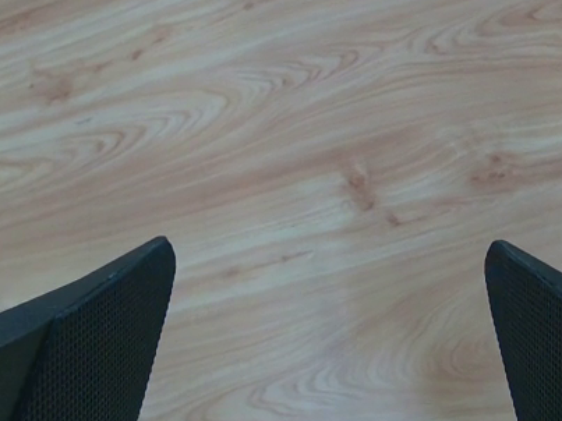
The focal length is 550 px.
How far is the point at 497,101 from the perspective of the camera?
13.88 inches

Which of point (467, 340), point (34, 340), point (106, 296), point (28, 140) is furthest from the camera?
point (28, 140)

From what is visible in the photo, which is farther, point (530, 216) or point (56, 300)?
point (530, 216)

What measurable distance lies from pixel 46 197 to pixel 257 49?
7.63 inches

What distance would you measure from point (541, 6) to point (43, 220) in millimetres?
394

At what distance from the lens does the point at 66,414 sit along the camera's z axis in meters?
0.096

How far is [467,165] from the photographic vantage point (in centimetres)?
34.9

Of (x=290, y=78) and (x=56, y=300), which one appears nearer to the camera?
(x=56, y=300)

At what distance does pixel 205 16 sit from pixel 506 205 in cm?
26.8

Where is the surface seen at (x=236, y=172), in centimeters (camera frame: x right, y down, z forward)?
(-3.1, -2.7, 39.0)

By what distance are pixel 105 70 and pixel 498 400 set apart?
0.370 m

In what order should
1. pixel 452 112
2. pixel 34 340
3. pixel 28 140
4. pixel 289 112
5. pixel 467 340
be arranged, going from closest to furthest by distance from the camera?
pixel 34 340 < pixel 467 340 < pixel 452 112 < pixel 289 112 < pixel 28 140

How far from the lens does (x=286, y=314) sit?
0.360 metres

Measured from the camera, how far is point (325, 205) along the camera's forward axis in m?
0.368

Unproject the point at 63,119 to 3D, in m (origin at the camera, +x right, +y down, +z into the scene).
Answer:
(-0.169, -0.072, 0.438)

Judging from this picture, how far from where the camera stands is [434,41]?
0.373 m

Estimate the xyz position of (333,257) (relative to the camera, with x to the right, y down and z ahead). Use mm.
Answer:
(35, 31, 359)

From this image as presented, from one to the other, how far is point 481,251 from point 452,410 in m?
0.097

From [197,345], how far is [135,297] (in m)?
0.256

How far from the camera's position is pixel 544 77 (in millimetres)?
347

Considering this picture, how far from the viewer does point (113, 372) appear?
0.375 ft

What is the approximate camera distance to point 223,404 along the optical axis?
358 mm

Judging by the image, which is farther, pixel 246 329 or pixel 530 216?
pixel 246 329
